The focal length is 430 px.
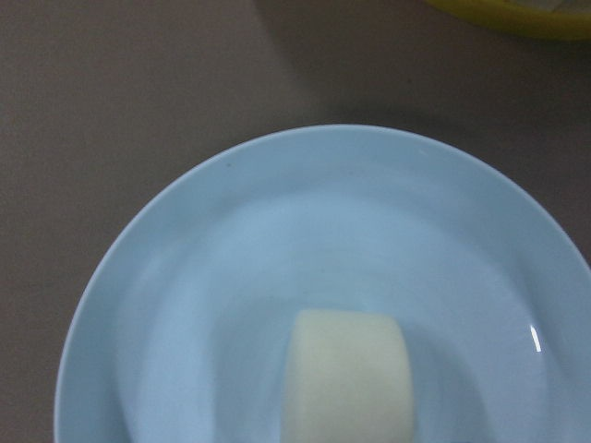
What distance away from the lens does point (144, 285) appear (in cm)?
15.3

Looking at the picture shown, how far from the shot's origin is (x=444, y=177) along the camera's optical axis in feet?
0.501

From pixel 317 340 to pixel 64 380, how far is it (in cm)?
8.1

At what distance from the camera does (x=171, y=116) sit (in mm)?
169

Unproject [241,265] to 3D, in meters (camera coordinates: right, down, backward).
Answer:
(-0.020, 0.016, -0.159)

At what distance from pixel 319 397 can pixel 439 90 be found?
126 millimetres

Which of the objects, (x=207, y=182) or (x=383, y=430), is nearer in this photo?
(x=383, y=430)

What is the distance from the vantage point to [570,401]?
0.485ft

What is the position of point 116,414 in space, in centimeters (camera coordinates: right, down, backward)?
(-6.3, 6.7, -15.0)

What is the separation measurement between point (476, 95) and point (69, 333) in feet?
0.566

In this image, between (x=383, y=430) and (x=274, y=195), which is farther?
(x=274, y=195)

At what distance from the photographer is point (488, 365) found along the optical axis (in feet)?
0.512

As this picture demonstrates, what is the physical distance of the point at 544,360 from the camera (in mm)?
153

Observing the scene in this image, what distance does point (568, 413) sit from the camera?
0.485 ft

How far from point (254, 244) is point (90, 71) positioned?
96 millimetres

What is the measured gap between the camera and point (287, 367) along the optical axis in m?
0.155

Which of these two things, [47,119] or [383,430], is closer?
[383,430]

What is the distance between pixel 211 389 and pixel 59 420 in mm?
48

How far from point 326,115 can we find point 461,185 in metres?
0.058

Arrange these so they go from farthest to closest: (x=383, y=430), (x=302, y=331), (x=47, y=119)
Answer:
(x=47, y=119) → (x=302, y=331) → (x=383, y=430)

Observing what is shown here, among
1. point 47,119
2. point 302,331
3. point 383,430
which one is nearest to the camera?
point 383,430

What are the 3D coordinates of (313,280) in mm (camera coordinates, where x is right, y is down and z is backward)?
(7, 21, -160)

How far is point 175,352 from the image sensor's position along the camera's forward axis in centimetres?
15.5
